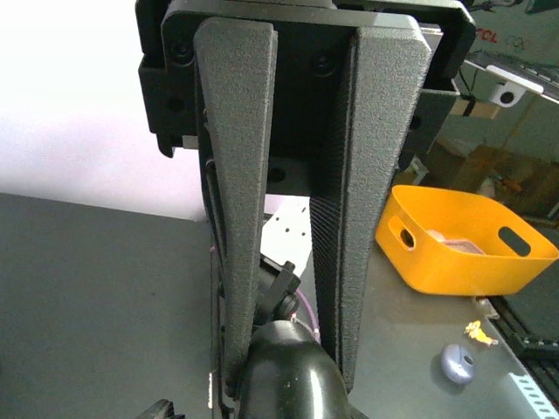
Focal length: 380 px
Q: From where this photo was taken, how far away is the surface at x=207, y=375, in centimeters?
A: 44.7 centimeters
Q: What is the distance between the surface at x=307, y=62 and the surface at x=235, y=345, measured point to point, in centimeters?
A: 7.6 centimeters
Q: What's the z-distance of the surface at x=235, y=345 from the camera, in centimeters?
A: 9.0 centimeters
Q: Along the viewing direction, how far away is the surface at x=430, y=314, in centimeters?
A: 66.3 centimeters
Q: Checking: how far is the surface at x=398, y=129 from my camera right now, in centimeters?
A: 9.5 centimeters
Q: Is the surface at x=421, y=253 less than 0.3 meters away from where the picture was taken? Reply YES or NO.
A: NO
